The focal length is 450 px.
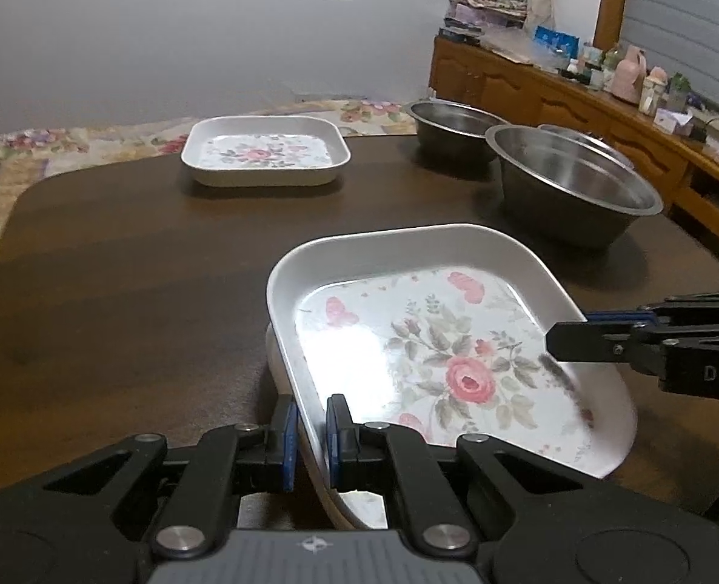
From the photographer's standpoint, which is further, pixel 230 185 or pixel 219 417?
pixel 230 185

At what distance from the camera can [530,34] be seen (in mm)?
1851

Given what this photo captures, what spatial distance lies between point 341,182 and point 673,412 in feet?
1.048

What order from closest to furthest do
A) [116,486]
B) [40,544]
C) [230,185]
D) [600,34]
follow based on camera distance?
[40,544]
[116,486]
[230,185]
[600,34]

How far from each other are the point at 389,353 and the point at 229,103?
2.100 meters

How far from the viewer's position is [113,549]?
0.050 m

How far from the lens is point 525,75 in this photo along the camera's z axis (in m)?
1.653

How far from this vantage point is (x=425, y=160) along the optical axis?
1.522ft

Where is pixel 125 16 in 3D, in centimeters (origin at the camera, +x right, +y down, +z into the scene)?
(-98.1, -121.4, 149.1)

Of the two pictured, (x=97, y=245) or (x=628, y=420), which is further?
(x=97, y=245)

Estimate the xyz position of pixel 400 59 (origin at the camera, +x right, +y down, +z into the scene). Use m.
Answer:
(0.238, -1.230, 2.167)

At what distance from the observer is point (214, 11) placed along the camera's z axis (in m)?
1.662

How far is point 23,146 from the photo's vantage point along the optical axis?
3.126ft

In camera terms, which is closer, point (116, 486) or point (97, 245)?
point (116, 486)

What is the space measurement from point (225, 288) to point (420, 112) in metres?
0.352

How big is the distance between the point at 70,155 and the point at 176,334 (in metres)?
1.063

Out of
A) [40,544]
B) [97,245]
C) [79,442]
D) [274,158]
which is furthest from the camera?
[274,158]

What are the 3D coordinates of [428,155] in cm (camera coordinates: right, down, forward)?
(7.8, -15.0, 47.8)

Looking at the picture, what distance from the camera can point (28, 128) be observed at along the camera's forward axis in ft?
5.154

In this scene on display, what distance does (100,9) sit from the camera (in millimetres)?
1417

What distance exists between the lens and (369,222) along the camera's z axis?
34.0cm

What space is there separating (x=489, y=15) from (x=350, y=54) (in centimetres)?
74.3

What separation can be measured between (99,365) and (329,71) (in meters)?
2.196
